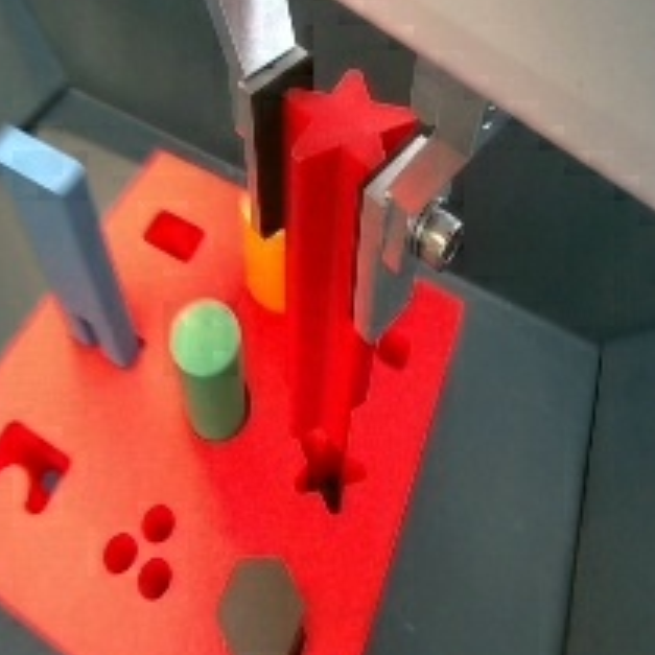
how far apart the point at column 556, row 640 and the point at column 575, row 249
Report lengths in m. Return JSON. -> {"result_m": 0.190}
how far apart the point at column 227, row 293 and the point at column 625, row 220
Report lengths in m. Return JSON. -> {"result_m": 0.254}
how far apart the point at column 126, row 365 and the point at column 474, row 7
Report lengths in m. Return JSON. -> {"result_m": 0.248}
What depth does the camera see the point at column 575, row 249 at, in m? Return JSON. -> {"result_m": 0.342}
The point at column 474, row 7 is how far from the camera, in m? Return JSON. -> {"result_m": 0.071}
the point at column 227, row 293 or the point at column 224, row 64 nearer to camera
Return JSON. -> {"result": "point at column 227, row 293"}
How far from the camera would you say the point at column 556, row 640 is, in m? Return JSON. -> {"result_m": 0.279}
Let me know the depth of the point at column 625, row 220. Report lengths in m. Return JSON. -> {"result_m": 0.319}
